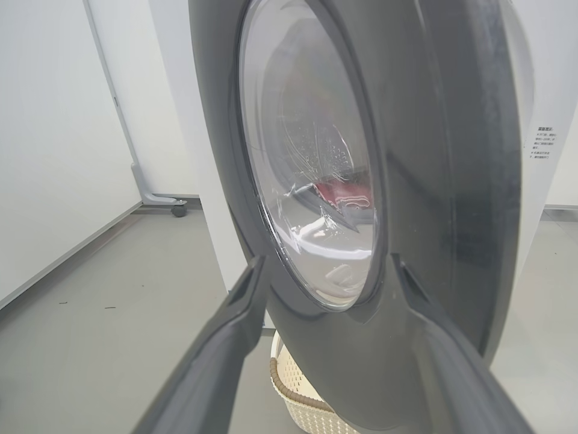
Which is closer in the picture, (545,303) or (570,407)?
(570,407)

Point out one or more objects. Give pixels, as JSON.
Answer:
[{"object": "door", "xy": [419, 181]}]

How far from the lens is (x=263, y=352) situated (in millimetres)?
656

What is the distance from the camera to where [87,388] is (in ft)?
2.056

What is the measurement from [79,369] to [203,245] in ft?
1.692

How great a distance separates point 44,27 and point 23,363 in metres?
0.900

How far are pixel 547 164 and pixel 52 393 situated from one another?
100.8cm

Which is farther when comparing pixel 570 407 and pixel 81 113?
pixel 81 113

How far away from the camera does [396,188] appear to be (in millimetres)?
119

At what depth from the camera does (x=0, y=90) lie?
2.634ft

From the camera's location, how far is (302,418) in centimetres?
42.2

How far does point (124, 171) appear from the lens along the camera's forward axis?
3.974 ft

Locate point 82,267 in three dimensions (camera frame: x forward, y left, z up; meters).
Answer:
(1.057, 0.700, -0.175)

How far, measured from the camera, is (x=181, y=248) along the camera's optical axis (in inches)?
43.63

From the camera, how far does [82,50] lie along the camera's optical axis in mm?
1007

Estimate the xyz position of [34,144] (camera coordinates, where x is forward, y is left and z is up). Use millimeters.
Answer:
(892, 716, 204)

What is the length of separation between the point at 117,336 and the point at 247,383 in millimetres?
377

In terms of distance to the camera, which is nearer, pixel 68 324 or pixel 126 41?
pixel 68 324
